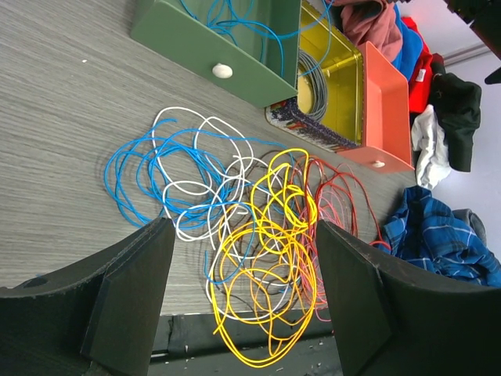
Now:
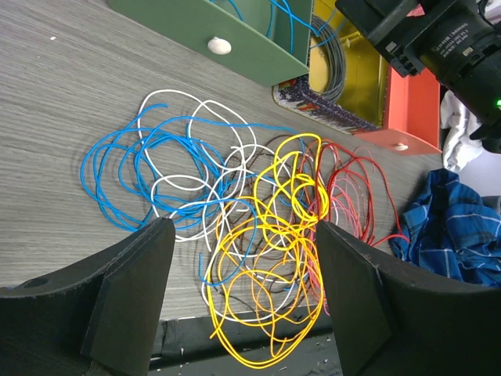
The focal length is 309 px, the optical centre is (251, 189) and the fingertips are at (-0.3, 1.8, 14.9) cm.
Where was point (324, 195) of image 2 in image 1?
[313, 204]
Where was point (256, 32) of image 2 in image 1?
[253, 59]
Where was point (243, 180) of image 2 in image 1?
[241, 188]
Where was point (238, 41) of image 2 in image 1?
[238, 67]
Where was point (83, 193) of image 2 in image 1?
[104, 193]
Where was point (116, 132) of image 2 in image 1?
[133, 141]
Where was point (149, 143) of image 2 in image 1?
[161, 152]
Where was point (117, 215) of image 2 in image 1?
[133, 214]
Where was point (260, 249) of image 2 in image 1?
[257, 252]
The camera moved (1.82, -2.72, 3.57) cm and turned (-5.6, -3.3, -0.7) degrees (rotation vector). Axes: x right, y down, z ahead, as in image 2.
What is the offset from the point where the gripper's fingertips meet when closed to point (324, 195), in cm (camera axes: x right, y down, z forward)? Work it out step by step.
In image 1: (313, 204)
Lens distortion: small
Without the rotation = (313, 204) rotated by (5.6, 3.3, 0.7) degrees = (332, 175)
Parallax in y = 175 - 195 = -20 px
Pixels from centre = 175 - 189 = -14 px
Depth = (focal length × move down - pixels from centre × move ahead) / parallax = (309 × (-2.72) - (-14) × 3.57) / (-20) = (-840.48 - (-49.98)) / (-20) = -790.5 / (-20) = 39.5 cm
Right of the camera = (x - centre x) × depth / focal length = (324 - 251) × 39.5 / 309 = 9.3 cm
Down from the camera = (y - centre y) × depth / focal length = (195 - 189) × 39.5 / 309 = 0.8 cm
Offset = (right, down, depth) - fingertips = (9.3, 0.8, 39.5) - (-0.3, 1.8, 14.9) = (9.6, -1.0, 24.6) cm
Is that point where the fingertips would close? no
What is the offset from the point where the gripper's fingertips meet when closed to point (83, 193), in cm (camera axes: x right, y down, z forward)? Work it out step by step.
In image 1: (104, 193)
Lens distortion: small
Without the rotation = (104, 193) rotated by (5.6, 3.3, 0.7) degrees = (125, 161)
Parallax in x = 125 - 83 = 42 px
Pixels from centre = 125 - 251 = -126 px
Depth = (focal length × move right - pixels from centre × move ahead) / parallax = (309 × 1.82 - (-126) × 3.57) / 42 = (562.38 - (-449.82)) / 42 = 1012.2 / 42 = 24.1 cm
Right of the camera ≈ -13.3 cm
Down from the camera ≈ 0.3 cm
Offset = (right, down, depth) - fingertips = (-13.3, 0.3, 24.1) - (-0.3, 1.8, 14.9) = (-13.0, -1.5, 9.2) cm
Is that point where the fingertips would close? no
